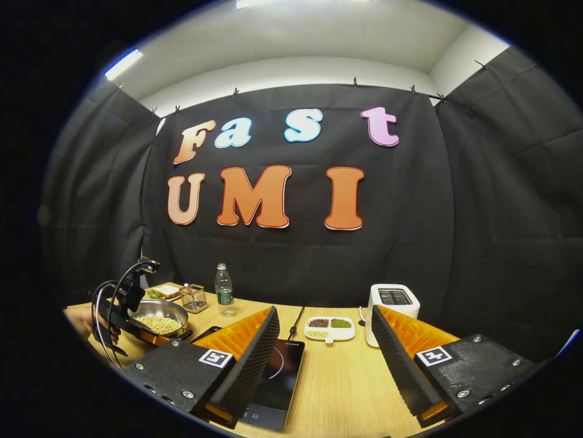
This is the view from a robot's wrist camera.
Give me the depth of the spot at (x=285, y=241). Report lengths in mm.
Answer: 775 mm
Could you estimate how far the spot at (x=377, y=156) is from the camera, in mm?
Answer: 712 mm
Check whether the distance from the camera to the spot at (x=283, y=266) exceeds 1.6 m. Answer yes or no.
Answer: no
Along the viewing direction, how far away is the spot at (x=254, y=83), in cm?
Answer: 107.1 cm
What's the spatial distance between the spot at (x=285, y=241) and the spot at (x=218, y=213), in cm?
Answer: 34.0 cm
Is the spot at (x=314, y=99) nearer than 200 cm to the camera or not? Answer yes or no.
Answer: yes
